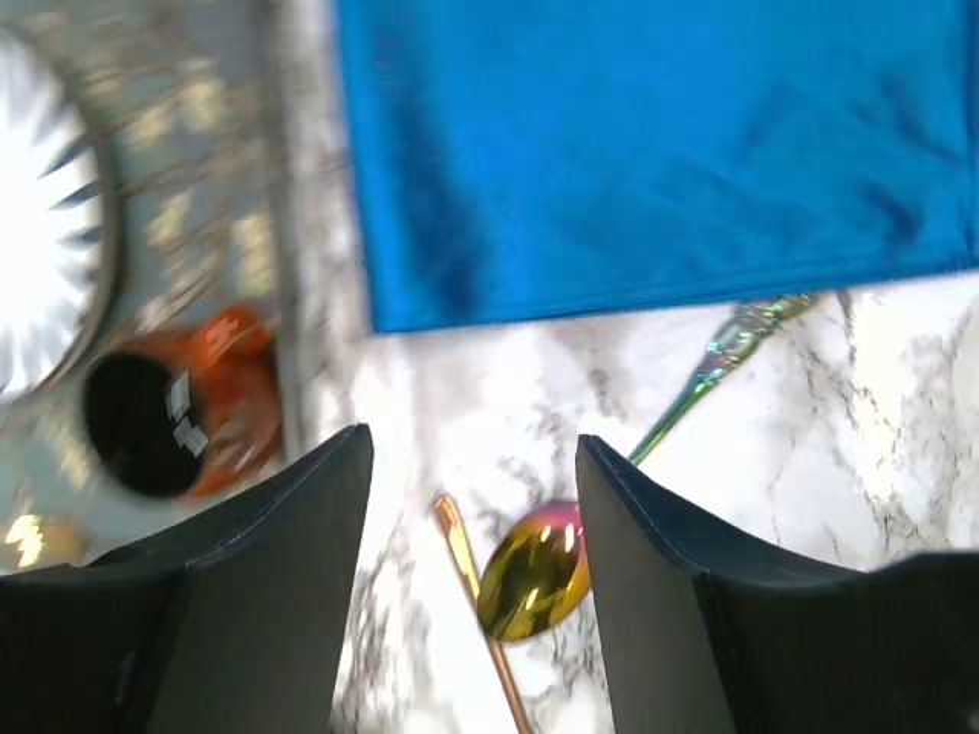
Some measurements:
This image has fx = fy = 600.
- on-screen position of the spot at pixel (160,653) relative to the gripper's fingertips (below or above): Below
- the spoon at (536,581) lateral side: Right
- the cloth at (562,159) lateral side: Right
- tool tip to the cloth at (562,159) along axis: 14.2 cm
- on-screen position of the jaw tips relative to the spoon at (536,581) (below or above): Above
